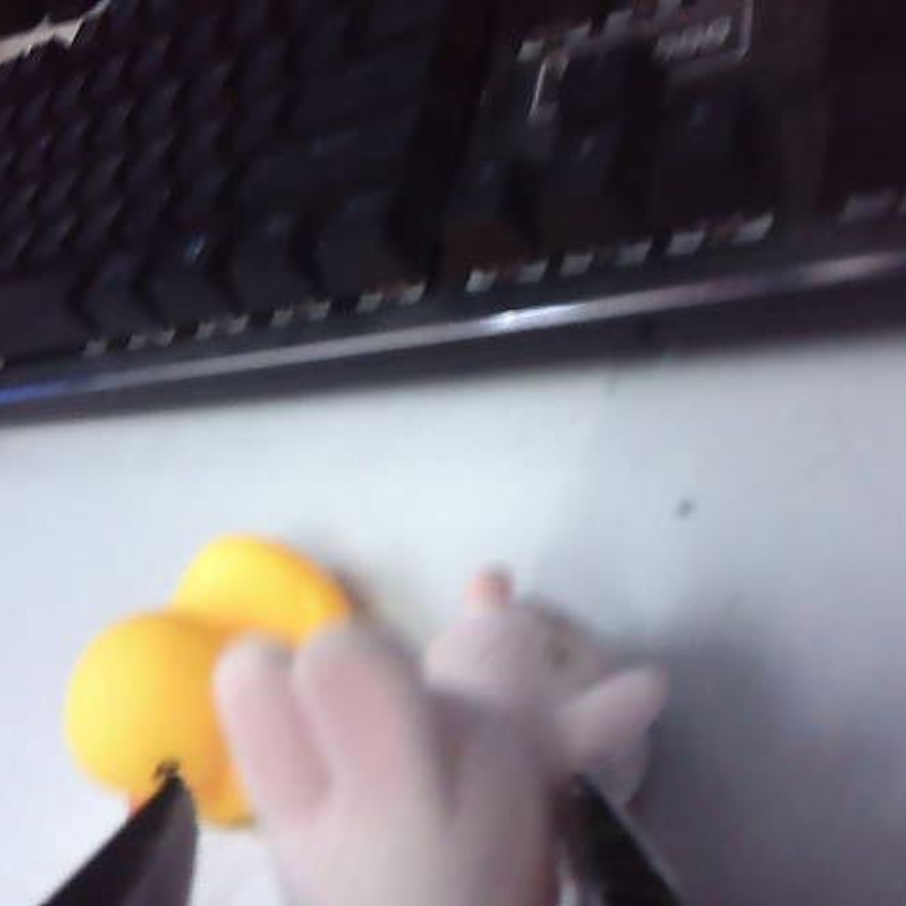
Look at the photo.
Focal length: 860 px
approach-axis distance from the gripper tips to the keyboard at [318, 210] ... 11.0 centimeters.
tool-frame planar end effector move to the keyboard at [318, 210] ... Left 2.2 centimeters; up 3.2 centimeters.
required lateral move for the yellow duck at [157, 708] ... Left.
the different-coloured doll at [452, 746] offset above or below gripper aim (wrist camera) ... Up 1.1 centimeters.
the different-coloured doll at [452, 746] lateral displacement from the fingertips ... Right 0.8 centimeters.
